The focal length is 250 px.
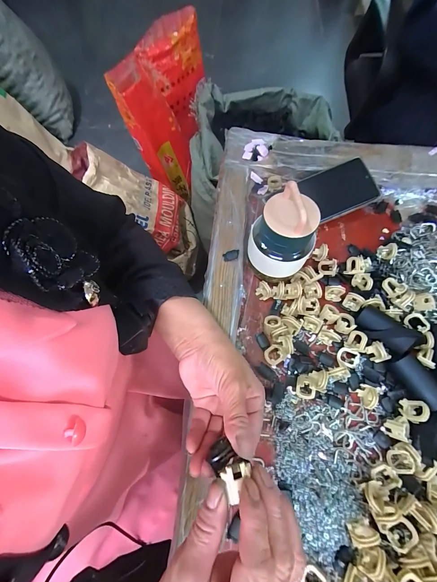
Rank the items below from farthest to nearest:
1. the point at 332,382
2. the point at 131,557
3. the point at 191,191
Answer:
the point at 191,191 > the point at 131,557 > the point at 332,382

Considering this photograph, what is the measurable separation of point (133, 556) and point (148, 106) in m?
0.91

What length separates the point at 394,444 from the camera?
0.28m

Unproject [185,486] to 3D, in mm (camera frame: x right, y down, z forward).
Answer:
(-33, 199, 258)

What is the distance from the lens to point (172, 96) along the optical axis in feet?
2.69

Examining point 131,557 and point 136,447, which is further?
point 131,557

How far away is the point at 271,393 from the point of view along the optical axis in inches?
12.09

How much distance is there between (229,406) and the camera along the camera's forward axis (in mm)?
196

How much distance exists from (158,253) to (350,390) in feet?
0.91

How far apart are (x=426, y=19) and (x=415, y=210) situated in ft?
0.93

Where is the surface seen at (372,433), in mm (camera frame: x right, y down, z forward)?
(173, 161, 287)

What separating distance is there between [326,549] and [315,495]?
41mm

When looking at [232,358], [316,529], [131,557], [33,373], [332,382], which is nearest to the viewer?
[33,373]

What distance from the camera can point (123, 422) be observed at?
27.4cm

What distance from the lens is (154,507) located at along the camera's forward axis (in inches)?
13.32

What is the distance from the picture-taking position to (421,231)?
1.246 ft

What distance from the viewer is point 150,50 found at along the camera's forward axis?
0.74 meters

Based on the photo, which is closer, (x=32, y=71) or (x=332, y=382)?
(x=332, y=382)

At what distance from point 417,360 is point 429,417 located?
2.40 inches

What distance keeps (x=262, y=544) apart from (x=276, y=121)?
0.90m

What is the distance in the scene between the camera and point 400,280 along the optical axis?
1.118 feet

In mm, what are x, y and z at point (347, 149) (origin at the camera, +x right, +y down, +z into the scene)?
(207, -227, 409)
